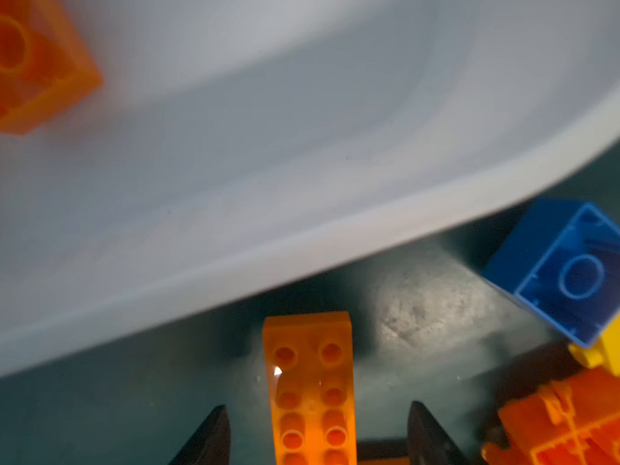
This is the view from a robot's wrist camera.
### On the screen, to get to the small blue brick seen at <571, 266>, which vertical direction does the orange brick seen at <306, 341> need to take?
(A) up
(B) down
A

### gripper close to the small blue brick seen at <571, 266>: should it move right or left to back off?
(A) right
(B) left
B

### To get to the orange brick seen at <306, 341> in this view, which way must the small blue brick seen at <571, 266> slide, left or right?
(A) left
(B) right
A

